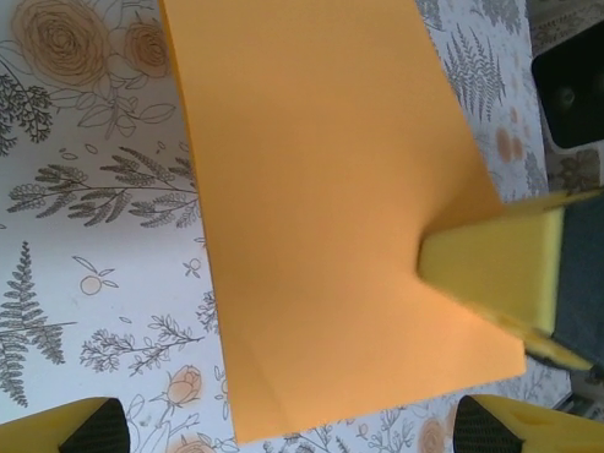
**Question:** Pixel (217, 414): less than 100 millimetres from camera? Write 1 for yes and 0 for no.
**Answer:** 0

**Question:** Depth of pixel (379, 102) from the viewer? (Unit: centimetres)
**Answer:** 15.4

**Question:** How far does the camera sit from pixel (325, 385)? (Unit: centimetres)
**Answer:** 13.4

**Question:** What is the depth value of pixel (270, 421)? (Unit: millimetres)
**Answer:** 128

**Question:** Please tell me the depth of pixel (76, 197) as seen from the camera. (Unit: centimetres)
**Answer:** 19.4

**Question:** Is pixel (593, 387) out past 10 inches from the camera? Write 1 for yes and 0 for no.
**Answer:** 1

